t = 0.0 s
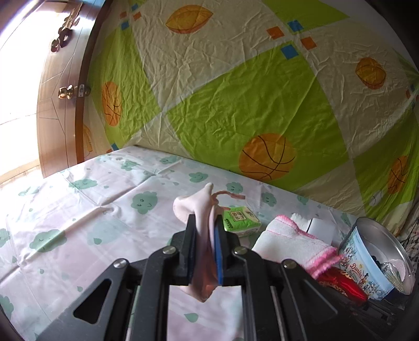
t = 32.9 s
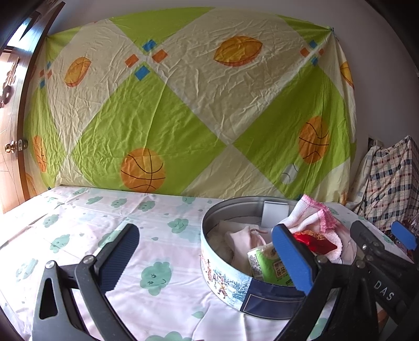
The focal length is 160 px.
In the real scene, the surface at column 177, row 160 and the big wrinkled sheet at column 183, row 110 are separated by 6 in, point to point.
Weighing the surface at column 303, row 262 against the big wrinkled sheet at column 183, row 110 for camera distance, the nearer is the surface at column 303, row 262.
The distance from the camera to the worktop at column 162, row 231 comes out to 12 in.
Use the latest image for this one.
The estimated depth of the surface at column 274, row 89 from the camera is 15 in.
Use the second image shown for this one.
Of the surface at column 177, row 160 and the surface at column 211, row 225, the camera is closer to the surface at column 211, row 225.
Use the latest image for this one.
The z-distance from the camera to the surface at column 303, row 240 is 7 in.
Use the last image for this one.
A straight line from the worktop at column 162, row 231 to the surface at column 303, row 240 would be 10 in long.
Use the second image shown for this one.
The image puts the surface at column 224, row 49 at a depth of 14 in.
